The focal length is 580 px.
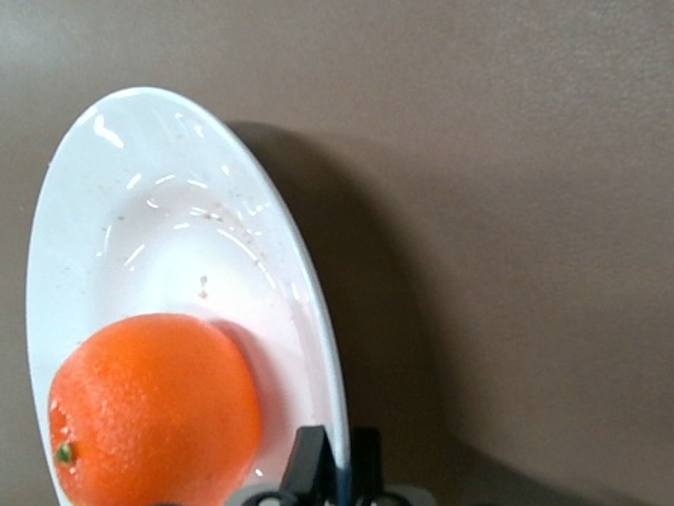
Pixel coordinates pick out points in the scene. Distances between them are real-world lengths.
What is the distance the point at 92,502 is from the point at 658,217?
176mm

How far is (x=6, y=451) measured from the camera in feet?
1.44

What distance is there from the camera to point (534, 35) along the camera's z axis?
14.0cm

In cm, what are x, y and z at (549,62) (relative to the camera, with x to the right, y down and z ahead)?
(5.2, -4.6, 13.8)

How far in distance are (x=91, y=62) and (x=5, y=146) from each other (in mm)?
128

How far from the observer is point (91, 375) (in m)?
0.19

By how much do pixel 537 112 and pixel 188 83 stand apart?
0.15 m

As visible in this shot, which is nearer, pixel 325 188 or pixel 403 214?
pixel 403 214

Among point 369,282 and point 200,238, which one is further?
point 200,238

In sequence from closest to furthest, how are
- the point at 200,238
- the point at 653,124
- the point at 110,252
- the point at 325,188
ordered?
the point at 653,124
the point at 325,188
the point at 200,238
the point at 110,252

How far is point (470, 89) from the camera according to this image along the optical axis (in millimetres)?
154

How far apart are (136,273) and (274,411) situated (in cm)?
9.2

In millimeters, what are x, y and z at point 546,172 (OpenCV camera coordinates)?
(52, -20, 141)

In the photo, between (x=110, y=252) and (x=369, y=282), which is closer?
(x=369, y=282)

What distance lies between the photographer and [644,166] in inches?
4.93

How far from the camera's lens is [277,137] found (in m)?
0.21

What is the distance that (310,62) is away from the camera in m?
0.19

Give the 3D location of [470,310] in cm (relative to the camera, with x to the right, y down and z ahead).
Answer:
(3.7, 1.6, 16.0)

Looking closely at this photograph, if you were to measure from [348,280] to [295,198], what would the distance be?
1.42 inches

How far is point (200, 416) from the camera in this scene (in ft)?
0.62

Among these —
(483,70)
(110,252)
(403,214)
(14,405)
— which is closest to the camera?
(483,70)

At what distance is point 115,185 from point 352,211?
0.343 ft

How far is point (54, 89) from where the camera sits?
0.33 metres
